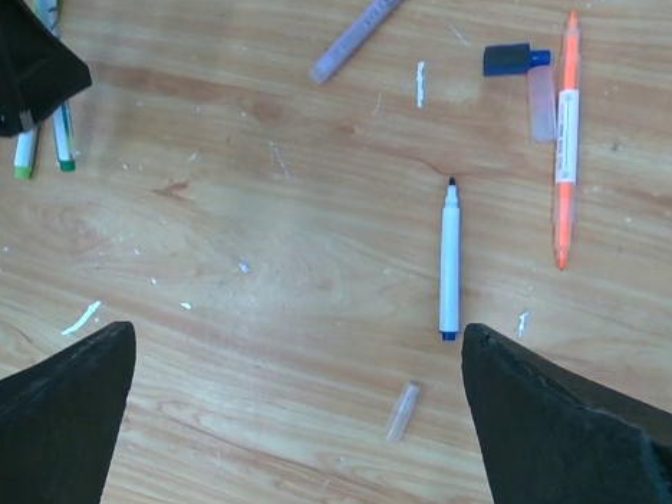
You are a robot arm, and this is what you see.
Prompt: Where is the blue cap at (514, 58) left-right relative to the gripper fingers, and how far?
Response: 0.118 metres to the right

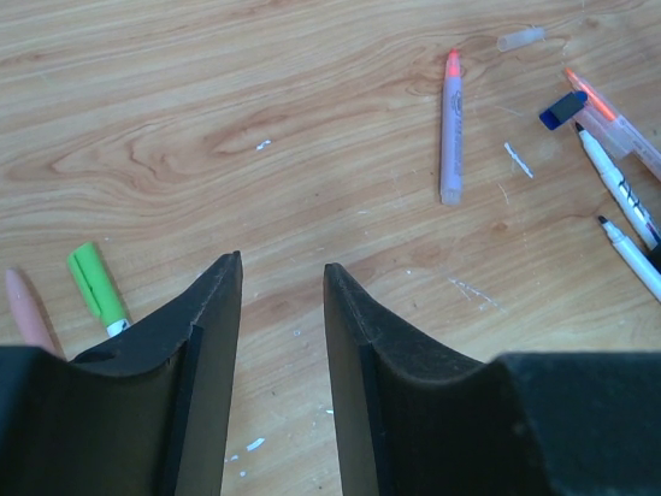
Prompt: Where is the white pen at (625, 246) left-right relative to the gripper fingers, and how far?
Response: 0.197 metres to the right

